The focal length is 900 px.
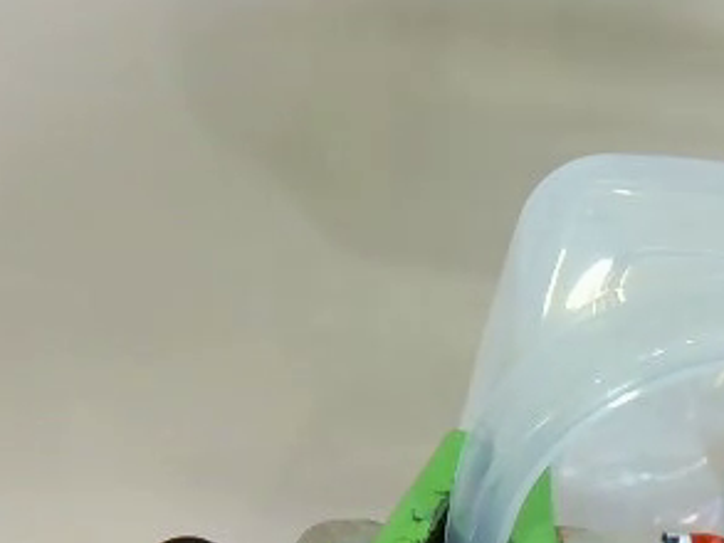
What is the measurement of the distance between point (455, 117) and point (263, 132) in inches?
2.52

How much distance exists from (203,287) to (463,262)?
0.307 ft

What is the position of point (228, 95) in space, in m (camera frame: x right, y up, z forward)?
(-0.044, 0.057, 0.286)

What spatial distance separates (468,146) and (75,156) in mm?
132

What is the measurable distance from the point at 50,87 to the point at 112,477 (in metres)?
0.162

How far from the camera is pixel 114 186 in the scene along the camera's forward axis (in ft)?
0.974

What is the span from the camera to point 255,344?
0.334 metres

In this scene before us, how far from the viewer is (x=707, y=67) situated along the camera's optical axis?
0.280 metres

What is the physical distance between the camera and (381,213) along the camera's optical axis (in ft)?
1.018

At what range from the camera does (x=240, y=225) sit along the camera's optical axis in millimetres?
310

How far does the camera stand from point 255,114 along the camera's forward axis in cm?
29.0

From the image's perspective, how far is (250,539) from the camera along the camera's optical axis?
37.6 cm

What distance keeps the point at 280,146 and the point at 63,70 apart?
0.251 ft

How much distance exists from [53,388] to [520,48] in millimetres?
212

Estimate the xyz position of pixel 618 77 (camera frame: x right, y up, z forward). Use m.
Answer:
(0.085, 0.064, 0.284)

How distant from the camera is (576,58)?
11.07 inches

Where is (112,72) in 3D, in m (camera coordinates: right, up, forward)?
(-0.081, 0.064, 0.277)

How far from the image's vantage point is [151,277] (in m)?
0.315
